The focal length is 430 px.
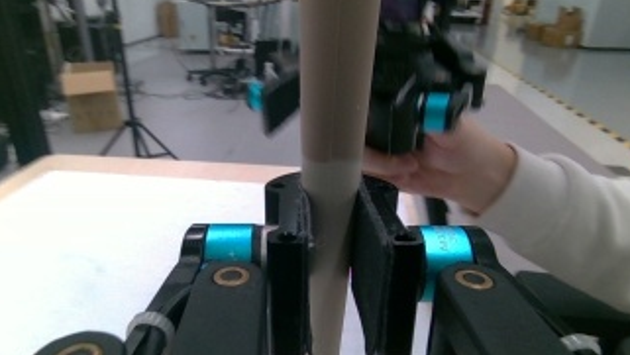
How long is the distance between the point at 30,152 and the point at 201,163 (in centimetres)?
93.3

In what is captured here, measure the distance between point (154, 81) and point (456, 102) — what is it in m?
4.012

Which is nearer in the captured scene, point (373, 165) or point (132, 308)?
point (373, 165)

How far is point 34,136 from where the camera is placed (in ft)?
4.120

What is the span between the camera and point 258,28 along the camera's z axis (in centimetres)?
386.5

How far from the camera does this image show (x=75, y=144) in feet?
7.882

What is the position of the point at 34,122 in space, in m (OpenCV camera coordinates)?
(-0.860, -0.169, 1.249)

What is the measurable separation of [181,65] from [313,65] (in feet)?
15.484

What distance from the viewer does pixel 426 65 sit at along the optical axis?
0.243 meters

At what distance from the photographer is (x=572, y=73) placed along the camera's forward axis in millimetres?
4462

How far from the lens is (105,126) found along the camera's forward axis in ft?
8.529

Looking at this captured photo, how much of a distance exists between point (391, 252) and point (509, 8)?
6.448 meters

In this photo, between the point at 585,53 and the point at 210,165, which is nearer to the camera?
the point at 210,165

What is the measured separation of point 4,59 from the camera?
1.153m

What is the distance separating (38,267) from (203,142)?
2155mm

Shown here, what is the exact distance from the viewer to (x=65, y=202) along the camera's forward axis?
0.509 m

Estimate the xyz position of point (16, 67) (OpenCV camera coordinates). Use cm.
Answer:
(-86.0, -31.7, 117.3)

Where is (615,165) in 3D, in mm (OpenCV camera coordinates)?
(1641, -63, 2439)

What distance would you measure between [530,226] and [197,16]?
4423mm

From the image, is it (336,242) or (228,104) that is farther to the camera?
(228,104)

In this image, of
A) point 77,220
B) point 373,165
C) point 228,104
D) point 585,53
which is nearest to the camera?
point 373,165

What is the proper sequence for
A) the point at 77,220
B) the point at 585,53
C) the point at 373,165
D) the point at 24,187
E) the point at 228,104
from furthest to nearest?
1. the point at 585,53
2. the point at 228,104
3. the point at 24,187
4. the point at 77,220
5. the point at 373,165

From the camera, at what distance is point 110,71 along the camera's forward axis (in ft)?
8.323
